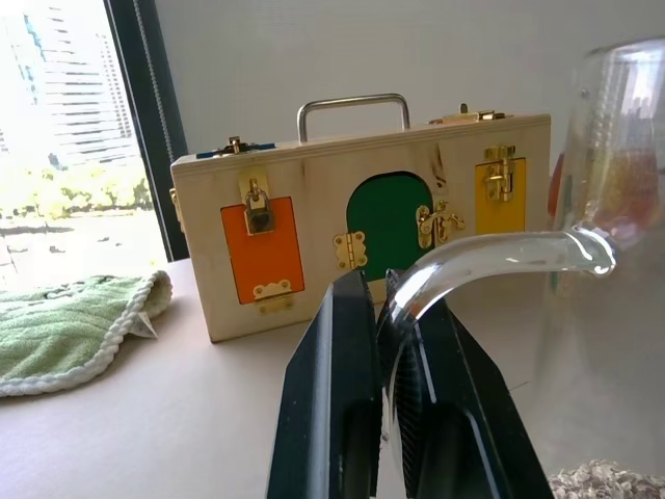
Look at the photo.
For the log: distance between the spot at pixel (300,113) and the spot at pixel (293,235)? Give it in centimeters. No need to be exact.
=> 10 cm
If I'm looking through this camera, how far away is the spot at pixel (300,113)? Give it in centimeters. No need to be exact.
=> 31 cm
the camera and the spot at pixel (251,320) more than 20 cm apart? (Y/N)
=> Y
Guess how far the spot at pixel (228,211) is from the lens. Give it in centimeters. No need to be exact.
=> 26 cm
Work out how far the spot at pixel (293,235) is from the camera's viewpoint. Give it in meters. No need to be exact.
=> 0.28 m
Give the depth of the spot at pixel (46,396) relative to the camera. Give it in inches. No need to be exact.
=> 10 in
